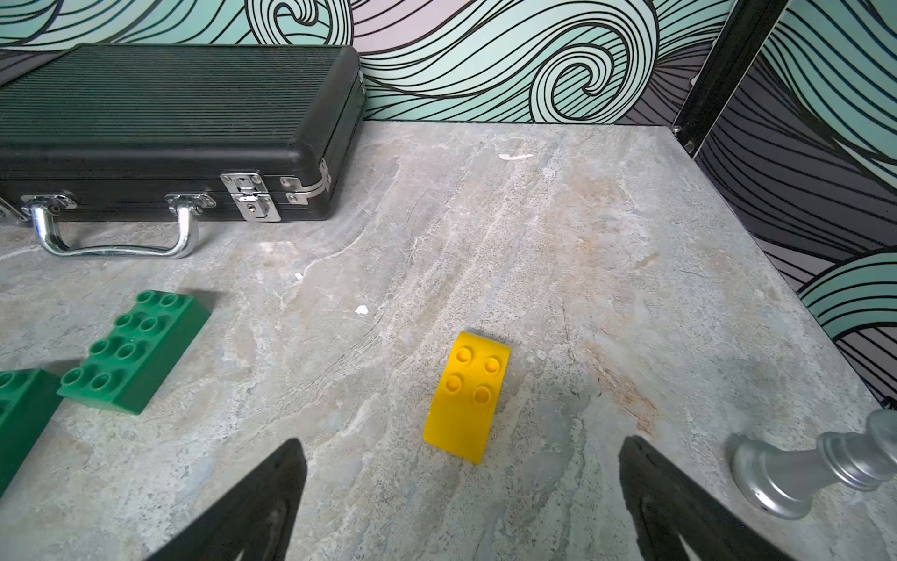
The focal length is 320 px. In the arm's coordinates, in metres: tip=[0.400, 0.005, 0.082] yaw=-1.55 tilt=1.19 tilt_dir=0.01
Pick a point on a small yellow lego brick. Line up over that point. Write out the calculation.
Small yellow lego brick: pixel (465, 400)
Where the gripper would land: (451, 502)
Error right in the image ≈ 0.006 m
Error up in the image ≈ 0.040 m
Image right, in the arm's axes = (cos(yaw), sin(yaw)) = (cos(-1.55), sin(-1.55)) = (0.021, -1.000)
Image up, in the arm's axes = (-sin(yaw), cos(yaw)) = (1.000, 0.021)
Move = error right × image right + error up × image up = 0.006 × (0.021, -1.000) + 0.040 × (1.000, 0.021) = (0.040, -0.005) m
New position = tip + move = (0.400, 0.005) + (0.040, -0.005) = (0.440, 0.000) m
Distance to move = √(0.040² + (-0.005)²) = 0.040 m
Lined up to begin with (within 0.02 m)? 0.040 ≥ 0.02, so no
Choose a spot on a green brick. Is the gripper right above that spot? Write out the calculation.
Green brick: pixel (119, 377)
Where the gripper would land: (451, 502)
Error right in the image ≈ -0.182 m
Error up in the image ≈ 0.048 m
Image right, in the arm's axes = (cos(yaw), sin(yaw)) = (cos(-1.55), sin(-1.55)) = (0.021, -1.000)
Image up, in the arm's axes = (-sin(yaw), cos(yaw)) = (1.000, 0.021)
Move = error right × image right + error up × image up = -0.182 × (0.021, -1.000) + 0.048 × (1.000, 0.021) = (0.044, 0.183) m
New position = tip + move = (0.400, 0.005) + (0.044, 0.183) = (0.444, 0.188) m
Distance to move = √(0.044² + 0.183²) = 0.188 m
Lined up (within 0.02 m)? 0.188 ≥ 0.02, so no
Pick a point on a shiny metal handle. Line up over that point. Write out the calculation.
Shiny metal handle: pixel (188, 205)
Where the gripper would land: (451, 502)
Error right in the image ≈ -0.203 m
Error up in the image ≈ 0.167 m
Image right, in the arm's axes = (cos(yaw), sin(yaw)) = (cos(-1.55), sin(-1.55)) = (0.021, -1.000)
Image up, in the arm's axes = (-sin(yaw), cos(yaw)) = (1.000, 0.021)
Move = error right × image right + error up × image up = -0.203 × (0.021, -1.000) + 0.167 × (1.000, 0.021) = (0.163, 0.207) m
New position = tip + move = (0.400, 0.005) + (0.163, 0.207) = (0.563, 0.212) m
Distance to move = √(0.163² + 0.207²) = 0.263 m
Lined up to begin with (within 0.02 m)? 0.263 ≥ 0.02, so no
